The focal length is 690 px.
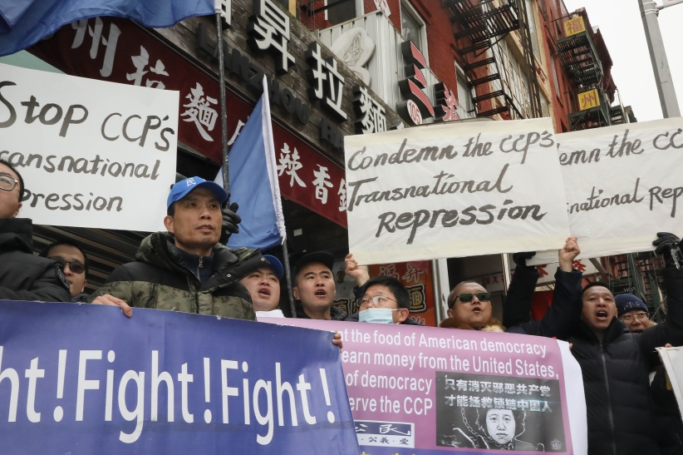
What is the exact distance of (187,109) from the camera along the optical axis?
211 inches

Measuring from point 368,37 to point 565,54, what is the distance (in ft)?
65.2

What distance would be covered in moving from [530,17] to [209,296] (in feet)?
70.6

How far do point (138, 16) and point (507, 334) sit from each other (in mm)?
2769

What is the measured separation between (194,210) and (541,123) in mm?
2522

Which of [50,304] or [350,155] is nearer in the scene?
[50,304]

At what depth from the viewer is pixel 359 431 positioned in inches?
133

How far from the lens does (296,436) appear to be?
8.51ft

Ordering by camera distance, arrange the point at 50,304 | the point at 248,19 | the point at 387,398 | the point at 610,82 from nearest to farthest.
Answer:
the point at 50,304 → the point at 387,398 → the point at 248,19 → the point at 610,82

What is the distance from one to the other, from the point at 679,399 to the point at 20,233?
11.2 feet

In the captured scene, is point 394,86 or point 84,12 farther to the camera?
point 394,86

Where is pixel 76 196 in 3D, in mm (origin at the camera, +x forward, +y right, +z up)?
(3561, -1387, 161)

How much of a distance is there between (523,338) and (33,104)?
2.94m

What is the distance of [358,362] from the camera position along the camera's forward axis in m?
3.50

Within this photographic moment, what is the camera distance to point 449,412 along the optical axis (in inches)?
138

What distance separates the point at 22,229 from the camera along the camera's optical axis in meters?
2.64

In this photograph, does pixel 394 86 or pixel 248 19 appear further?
pixel 394 86

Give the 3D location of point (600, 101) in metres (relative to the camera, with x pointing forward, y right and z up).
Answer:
(26.59, 9.95, 4.82)

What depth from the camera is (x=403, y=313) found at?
402 centimetres

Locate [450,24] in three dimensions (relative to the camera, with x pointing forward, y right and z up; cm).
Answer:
(1500, 238, 442)

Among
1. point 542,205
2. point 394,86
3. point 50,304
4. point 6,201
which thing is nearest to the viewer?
point 50,304

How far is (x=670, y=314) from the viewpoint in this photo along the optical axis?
154 inches

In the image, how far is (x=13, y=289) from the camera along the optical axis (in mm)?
2457
